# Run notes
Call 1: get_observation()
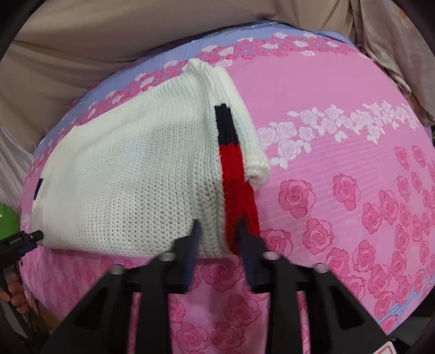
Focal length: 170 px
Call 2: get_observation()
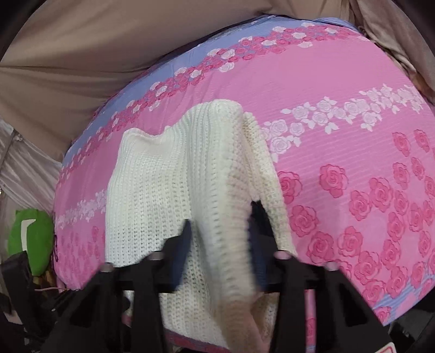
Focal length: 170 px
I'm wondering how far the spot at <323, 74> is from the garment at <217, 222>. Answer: 11.4 inches
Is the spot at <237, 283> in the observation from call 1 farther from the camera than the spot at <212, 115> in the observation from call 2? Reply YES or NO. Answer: NO
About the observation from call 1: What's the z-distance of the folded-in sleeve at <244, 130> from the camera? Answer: 5.4 inches
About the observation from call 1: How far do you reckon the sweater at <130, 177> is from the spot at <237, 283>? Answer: 5.6 inches
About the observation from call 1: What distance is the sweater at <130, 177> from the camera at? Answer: 6.1 inches
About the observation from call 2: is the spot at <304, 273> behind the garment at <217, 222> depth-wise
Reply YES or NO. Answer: NO
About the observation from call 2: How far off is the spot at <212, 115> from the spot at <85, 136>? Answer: 29.7 inches
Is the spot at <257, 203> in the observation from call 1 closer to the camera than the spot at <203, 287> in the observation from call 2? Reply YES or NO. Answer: NO
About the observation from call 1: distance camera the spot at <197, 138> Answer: 5.8 inches
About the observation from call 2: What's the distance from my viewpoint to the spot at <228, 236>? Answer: 4.0 inches
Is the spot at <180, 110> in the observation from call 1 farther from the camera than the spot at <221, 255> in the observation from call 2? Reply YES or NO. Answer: YES
